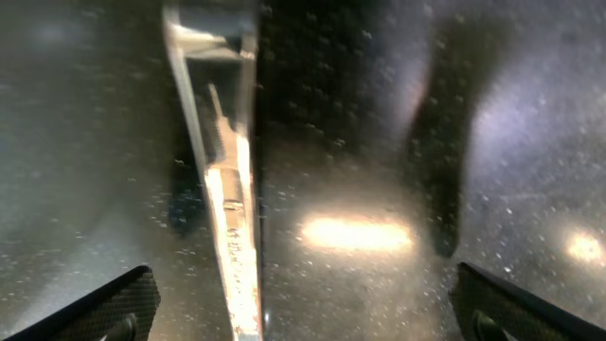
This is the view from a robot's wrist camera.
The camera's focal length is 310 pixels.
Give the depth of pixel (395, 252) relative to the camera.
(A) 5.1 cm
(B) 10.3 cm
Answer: (B) 10.3 cm
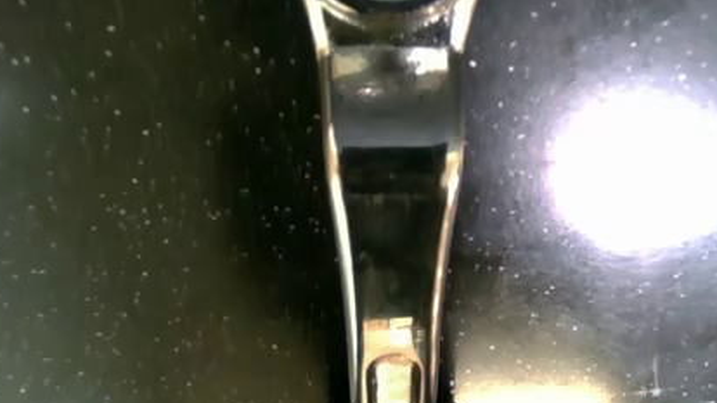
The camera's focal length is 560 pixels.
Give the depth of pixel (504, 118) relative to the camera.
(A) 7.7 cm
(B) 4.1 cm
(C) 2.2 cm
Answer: (A) 7.7 cm
